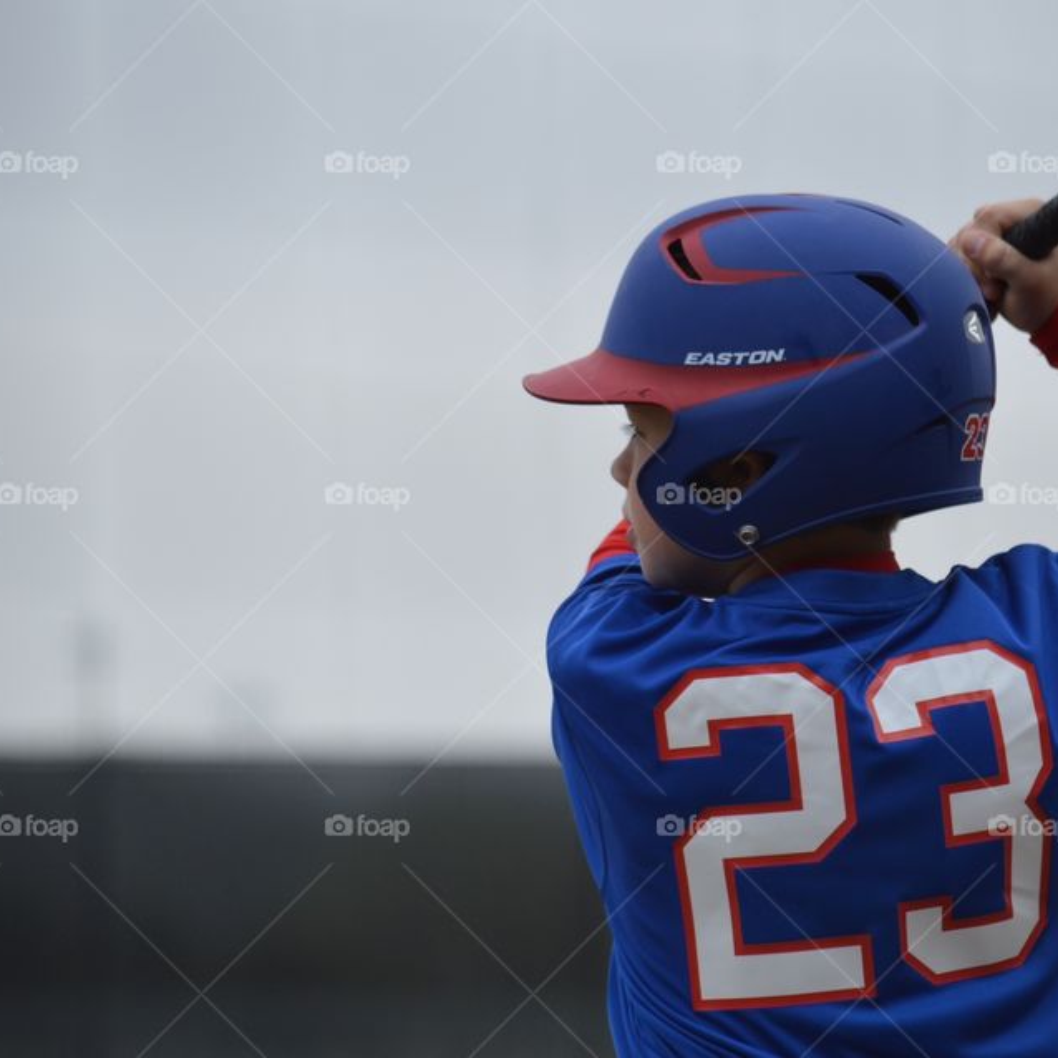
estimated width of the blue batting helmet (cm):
19.6
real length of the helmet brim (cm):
20.0
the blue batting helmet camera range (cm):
103.1
